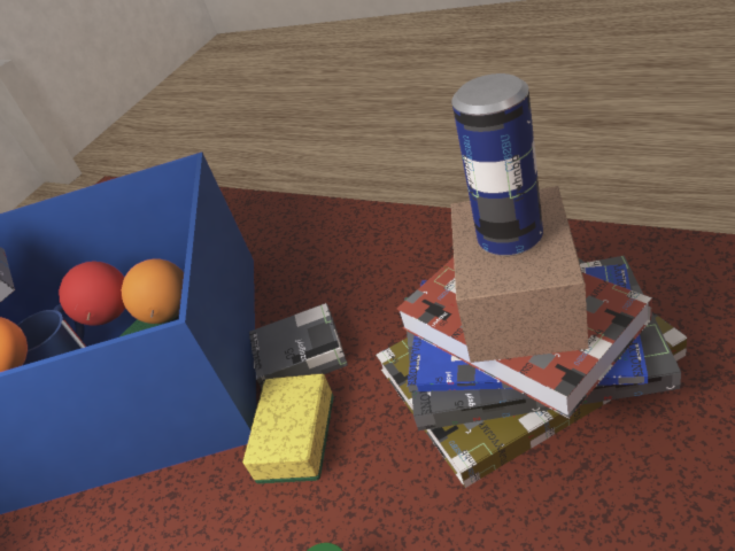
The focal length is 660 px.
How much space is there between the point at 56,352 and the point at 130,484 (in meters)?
0.18

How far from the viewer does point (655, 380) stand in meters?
0.55

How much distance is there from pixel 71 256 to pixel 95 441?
0.998 feet

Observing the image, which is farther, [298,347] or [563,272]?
[298,347]

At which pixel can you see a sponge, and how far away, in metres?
(289, 429), 0.609 metres

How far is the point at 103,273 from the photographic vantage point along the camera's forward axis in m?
0.75

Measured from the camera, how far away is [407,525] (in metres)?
0.55

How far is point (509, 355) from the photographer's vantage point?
0.54 meters

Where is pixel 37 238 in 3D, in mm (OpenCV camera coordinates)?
(-405, -46, 813)

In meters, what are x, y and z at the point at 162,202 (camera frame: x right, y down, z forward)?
(-0.250, -0.089, 0.808)

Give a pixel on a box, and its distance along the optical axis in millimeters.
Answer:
(520, 289), 497 millimeters

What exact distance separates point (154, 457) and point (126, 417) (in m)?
0.06

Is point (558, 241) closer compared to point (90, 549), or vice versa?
point (558, 241)

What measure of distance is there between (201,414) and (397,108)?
2.33m

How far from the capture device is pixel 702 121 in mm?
2176

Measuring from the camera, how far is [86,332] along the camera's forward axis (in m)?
0.85

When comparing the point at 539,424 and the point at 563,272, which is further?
the point at 539,424

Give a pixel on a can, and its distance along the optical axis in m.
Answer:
(500, 162), 0.467 m

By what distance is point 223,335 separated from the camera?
646 mm

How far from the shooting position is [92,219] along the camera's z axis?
0.81 metres
